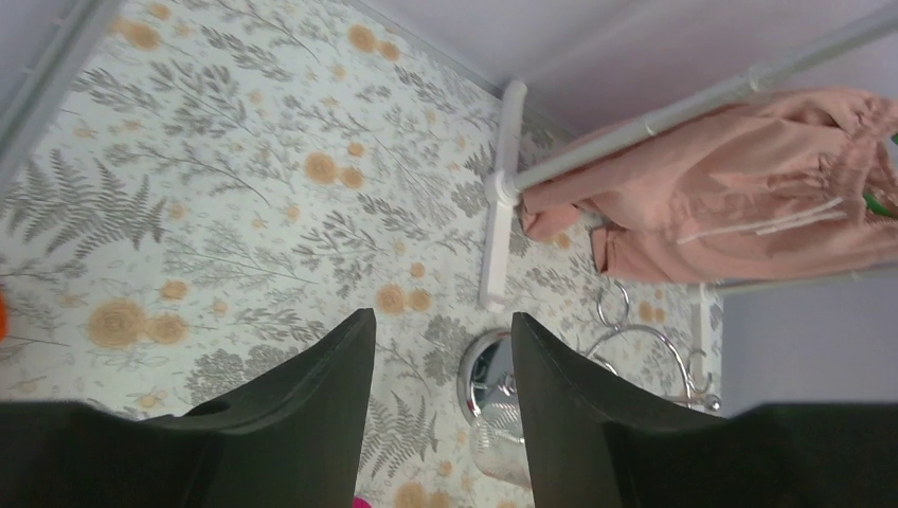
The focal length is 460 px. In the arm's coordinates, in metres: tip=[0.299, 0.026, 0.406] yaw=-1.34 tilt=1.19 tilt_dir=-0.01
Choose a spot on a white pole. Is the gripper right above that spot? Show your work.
White pole: pixel (870, 26)
Where the gripper would land: (255, 355)
Gap right in the picture ~ 0.331 m
Gap up in the picture ~ 0.227 m
Picture right, in the arm's axes = (cos(yaw), sin(yaw)) = (cos(-1.34), sin(-1.34)) = (0.229, -0.973)
Picture up, in the arm's axes = (-sin(yaw), cos(yaw)) = (0.973, 0.229)
Move = gap right * picture right + gap up * picture up = 0.331 * (0.229, -0.973) + 0.227 * (0.973, 0.229) = (0.297, -0.270) m
Goal = tip + move = (0.299, 0.026) + (0.297, -0.270) = (0.596, -0.244) m
Length of the move = sqrt(0.297**2 + (-0.270)**2) = 0.401 m
Lined up (within 0.02 m)? 0.401 >= 0.02, so no
